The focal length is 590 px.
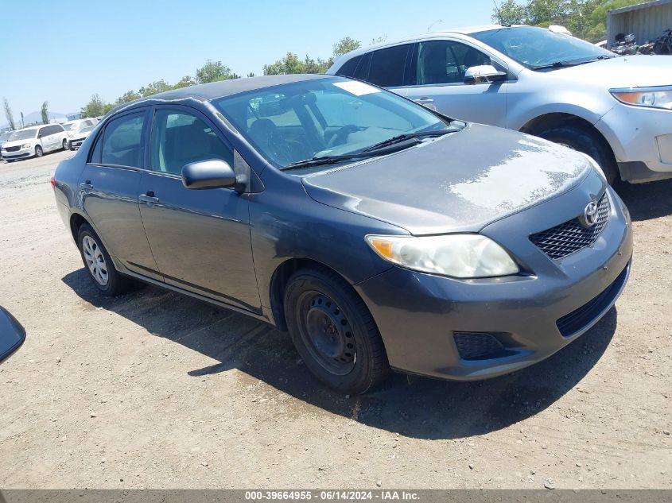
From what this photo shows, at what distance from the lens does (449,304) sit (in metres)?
2.65

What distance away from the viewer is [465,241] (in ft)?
8.93

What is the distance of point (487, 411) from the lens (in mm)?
3002

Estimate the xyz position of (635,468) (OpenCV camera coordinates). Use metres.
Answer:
(1.25, 0.90, 2.46)

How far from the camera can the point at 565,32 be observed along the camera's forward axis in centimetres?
713

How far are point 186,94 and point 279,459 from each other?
2642 millimetres

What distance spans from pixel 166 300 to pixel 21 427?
70.6 inches

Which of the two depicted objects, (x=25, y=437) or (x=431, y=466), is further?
(x=25, y=437)

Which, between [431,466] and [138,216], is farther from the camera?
[138,216]

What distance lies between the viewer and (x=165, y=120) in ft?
14.1

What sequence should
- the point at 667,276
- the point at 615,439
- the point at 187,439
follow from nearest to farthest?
the point at 615,439
the point at 187,439
the point at 667,276

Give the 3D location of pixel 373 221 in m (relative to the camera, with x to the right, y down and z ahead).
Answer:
(0.18, -0.15, 2.87)

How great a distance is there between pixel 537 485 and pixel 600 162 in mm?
3644

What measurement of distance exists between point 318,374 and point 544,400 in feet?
4.02

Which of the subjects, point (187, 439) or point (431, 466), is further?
point (187, 439)

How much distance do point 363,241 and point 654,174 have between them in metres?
3.44

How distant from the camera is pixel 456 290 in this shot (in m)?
2.65

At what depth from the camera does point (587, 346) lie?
3.38 metres

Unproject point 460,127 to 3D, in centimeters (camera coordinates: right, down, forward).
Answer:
(89, -89, 422)

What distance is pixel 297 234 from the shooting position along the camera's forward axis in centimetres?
314

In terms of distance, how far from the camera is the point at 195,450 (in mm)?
3102

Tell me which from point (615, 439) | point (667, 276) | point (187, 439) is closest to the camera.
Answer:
point (615, 439)

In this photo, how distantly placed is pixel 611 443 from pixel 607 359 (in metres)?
0.71
